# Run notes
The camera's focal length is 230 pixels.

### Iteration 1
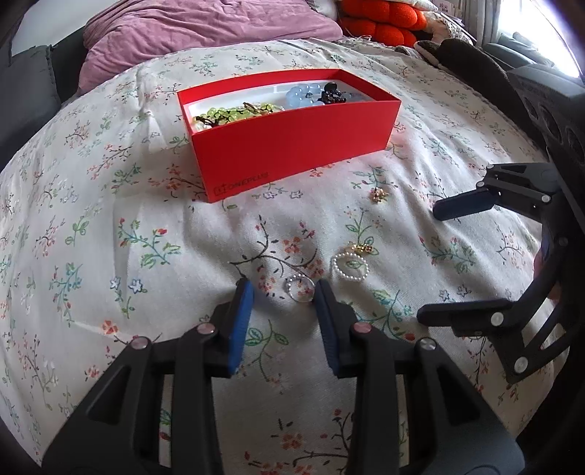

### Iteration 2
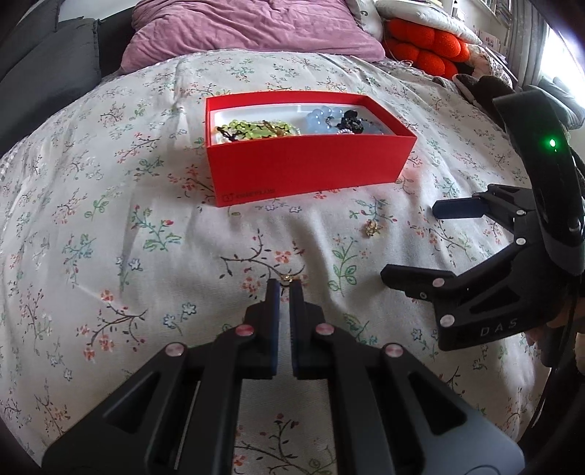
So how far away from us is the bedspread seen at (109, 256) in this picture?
12.9cm.
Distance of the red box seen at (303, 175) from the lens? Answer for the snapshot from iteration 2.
17.0cm.
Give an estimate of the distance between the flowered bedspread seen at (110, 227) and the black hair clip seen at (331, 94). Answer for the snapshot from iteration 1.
21.2cm.
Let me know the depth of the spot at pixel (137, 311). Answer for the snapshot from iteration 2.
11.2cm.
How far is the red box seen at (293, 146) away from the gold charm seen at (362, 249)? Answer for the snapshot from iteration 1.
8.3cm.
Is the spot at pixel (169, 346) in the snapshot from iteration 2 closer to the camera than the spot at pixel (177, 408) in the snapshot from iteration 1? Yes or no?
No.
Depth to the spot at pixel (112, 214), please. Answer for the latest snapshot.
14.9cm.
